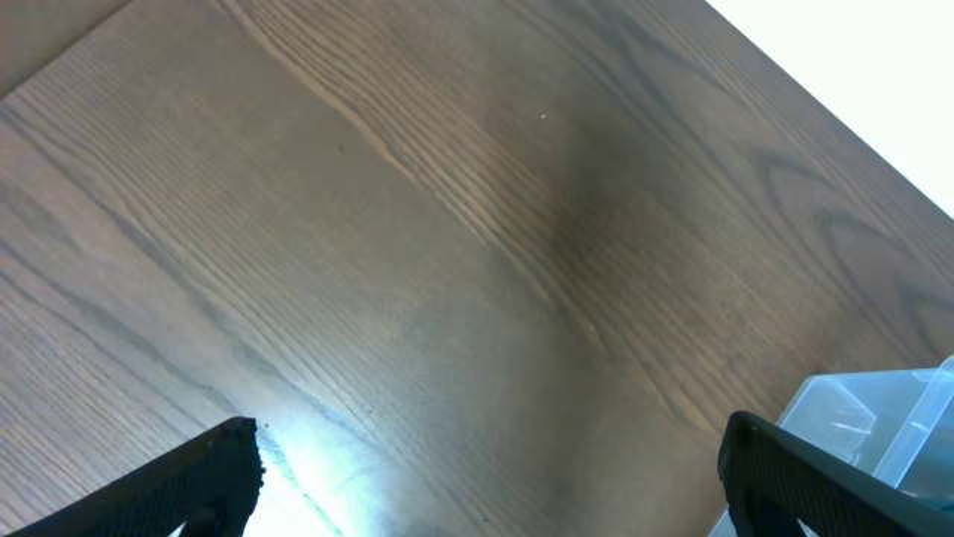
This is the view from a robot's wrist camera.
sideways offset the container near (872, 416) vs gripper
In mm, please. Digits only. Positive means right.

+305

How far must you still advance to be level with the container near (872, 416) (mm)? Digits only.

213

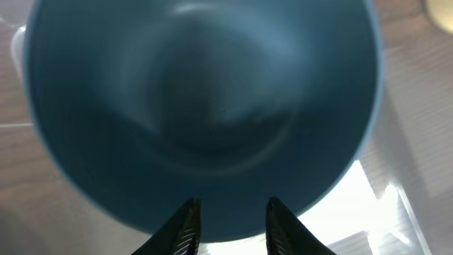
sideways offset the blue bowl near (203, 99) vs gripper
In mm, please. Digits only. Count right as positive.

-17

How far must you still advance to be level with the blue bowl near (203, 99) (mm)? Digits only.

92

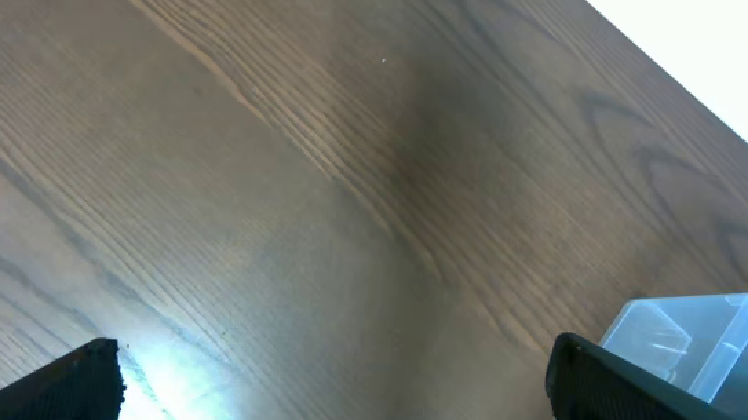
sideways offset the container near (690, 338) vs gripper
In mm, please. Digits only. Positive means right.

+299

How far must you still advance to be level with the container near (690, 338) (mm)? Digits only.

206

